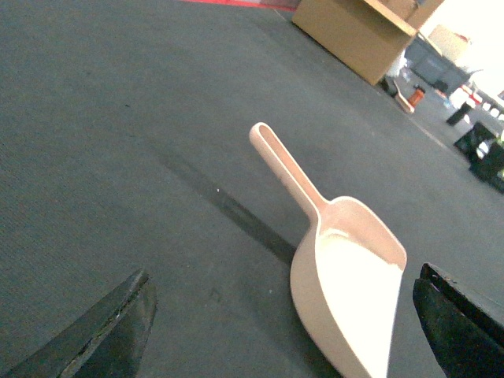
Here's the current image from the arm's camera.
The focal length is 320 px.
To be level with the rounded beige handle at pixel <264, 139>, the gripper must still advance 26 centimetres.
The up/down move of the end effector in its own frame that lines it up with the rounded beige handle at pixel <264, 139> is 6 centimetres down.
